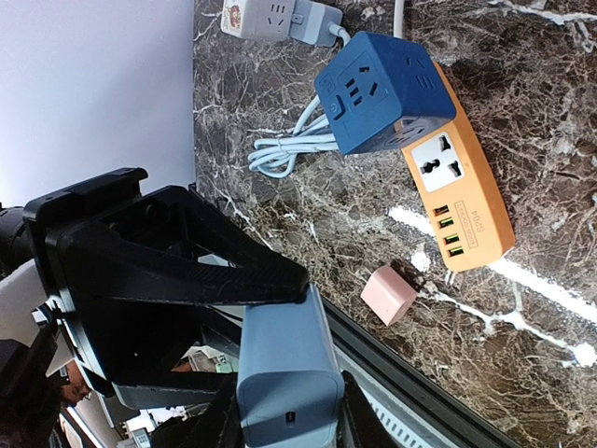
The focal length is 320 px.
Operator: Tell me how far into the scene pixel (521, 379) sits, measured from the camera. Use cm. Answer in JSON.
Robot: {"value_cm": 19.4}
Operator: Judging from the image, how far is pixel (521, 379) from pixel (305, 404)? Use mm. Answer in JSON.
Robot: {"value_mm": 236}
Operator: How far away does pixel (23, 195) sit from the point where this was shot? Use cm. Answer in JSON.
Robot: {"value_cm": 55.0}
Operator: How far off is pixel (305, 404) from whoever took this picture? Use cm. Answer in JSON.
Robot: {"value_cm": 7.4}
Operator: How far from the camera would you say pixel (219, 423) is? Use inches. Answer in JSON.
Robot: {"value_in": 2.5}
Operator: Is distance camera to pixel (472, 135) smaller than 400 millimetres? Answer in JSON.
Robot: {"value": true}
